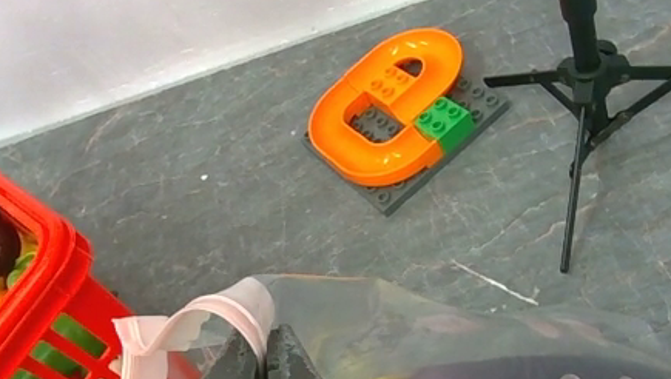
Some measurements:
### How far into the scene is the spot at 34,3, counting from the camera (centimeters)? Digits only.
71.8

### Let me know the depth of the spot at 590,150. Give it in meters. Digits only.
0.479

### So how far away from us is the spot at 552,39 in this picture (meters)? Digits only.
0.565

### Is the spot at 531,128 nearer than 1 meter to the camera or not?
Yes.

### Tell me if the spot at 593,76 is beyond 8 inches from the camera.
Yes.

